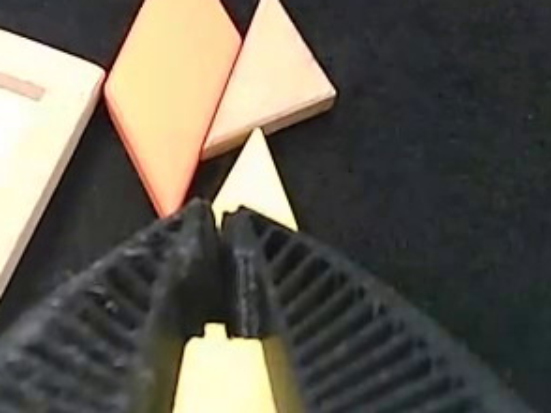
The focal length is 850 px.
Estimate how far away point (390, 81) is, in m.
0.204
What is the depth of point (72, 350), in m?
0.096
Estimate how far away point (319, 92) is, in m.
0.190
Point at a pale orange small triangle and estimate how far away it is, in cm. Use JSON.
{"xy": [278, 87], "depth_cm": 18.9}
